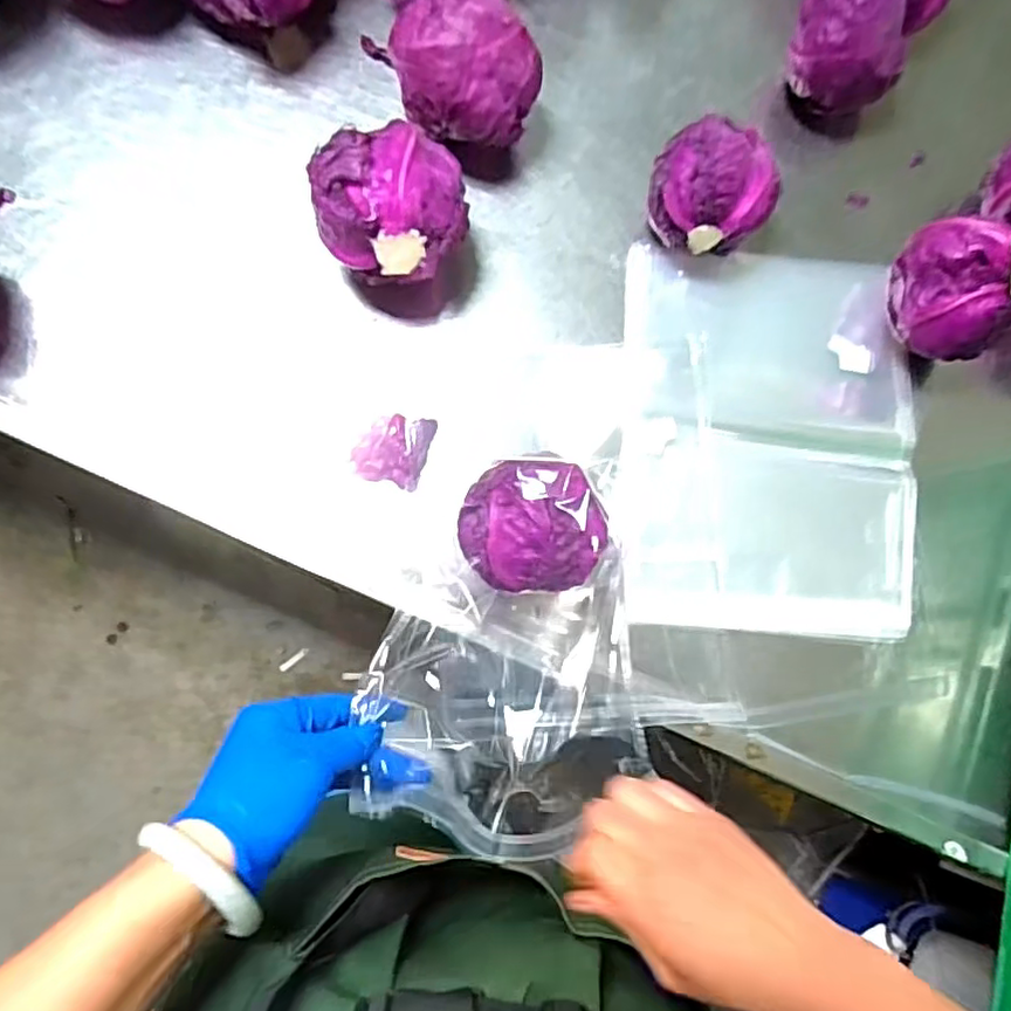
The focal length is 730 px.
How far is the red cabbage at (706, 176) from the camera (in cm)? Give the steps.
Edge pixels: (714, 114), (714, 253)
Physical size ≈ 11.7 cm
Size in pixels = 253 - 114 = 139 px
Depth = focal length * physical size / size in pixels = 730 * 11.7 / 139 = 61.4 cm
